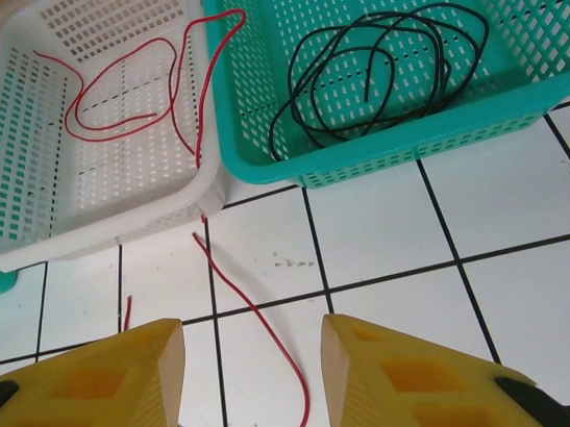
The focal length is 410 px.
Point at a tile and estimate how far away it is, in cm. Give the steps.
Pixel: (492, 204)
Opposite edges: (491, 142), (524, 243)
Apparent span = √((524 - 491)² + (243 - 142)²) = 106 px
Actual span ≈ 8.4 cm
Depth = focal length · actual span / apparent span = 410 · 8.4 / 106 = 32.5 cm
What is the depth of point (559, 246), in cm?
28.2
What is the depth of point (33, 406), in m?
0.058
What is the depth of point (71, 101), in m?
0.546
